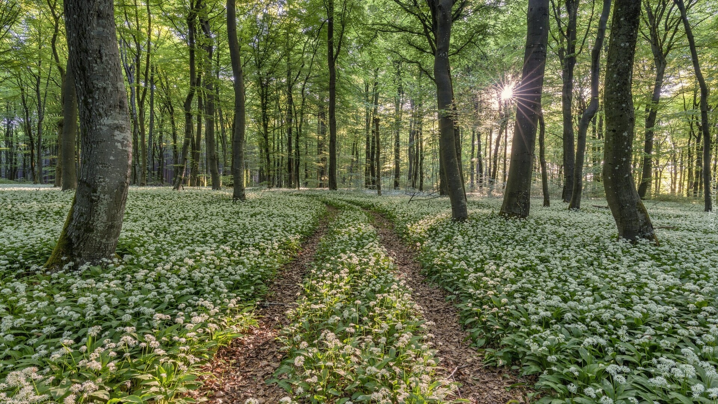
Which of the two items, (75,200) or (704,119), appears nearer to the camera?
(75,200)

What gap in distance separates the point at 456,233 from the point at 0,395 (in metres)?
9.51

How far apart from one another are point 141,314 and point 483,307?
17.5 feet

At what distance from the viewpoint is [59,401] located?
2.47 meters

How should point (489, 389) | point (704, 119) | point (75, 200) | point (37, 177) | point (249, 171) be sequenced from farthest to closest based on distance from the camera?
1. point (249, 171)
2. point (37, 177)
3. point (704, 119)
4. point (75, 200)
5. point (489, 389)

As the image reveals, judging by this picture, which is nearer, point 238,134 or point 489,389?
point 489,389

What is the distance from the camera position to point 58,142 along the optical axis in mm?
21469

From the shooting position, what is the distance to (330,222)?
43.4 ft

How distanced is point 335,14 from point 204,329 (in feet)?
90.2

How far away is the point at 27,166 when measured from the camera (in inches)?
2016

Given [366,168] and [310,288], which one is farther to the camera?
[366,168]

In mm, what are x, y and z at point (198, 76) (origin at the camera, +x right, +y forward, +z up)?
(-11876, 20672, 9255)

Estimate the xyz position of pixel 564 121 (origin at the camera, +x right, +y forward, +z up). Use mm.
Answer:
(11664, 15906, 4596)

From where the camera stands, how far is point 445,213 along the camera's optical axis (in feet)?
44.9

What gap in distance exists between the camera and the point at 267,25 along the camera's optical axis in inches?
930

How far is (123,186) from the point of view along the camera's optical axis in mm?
5629

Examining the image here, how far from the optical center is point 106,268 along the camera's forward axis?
536 centimetres

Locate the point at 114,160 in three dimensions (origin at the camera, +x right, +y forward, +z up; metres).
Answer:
(-4.75, 5.43, 0.80)

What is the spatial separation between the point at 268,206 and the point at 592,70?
17.3 m

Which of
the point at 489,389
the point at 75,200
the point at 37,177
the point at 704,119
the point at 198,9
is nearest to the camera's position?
the point at 489,389

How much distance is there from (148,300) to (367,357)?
3330mm

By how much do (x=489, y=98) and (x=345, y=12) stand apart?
16453 mm

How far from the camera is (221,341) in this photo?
3.99 m
